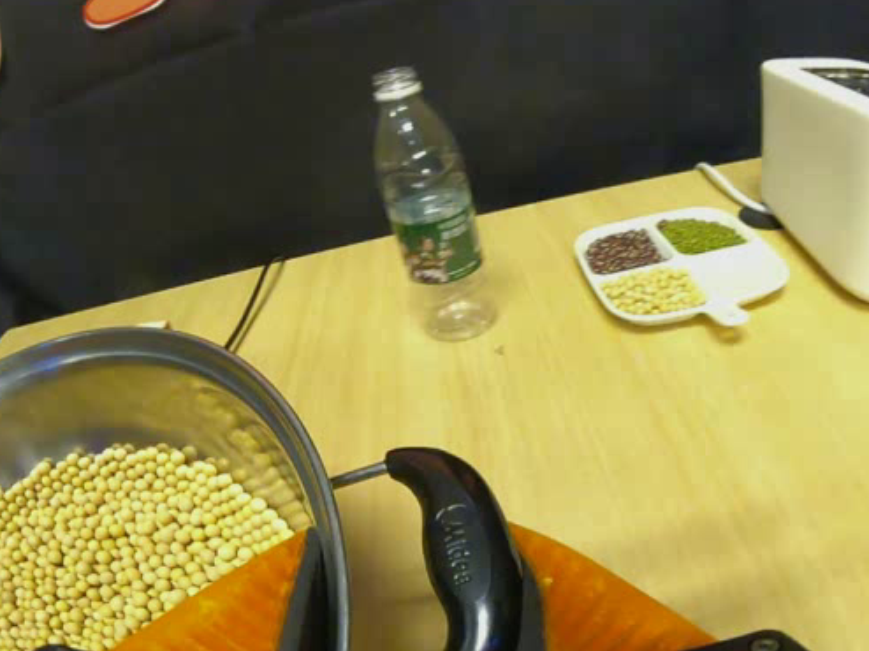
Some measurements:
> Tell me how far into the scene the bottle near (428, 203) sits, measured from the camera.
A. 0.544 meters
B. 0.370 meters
B
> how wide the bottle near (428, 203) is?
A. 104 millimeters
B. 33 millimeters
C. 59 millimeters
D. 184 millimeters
C
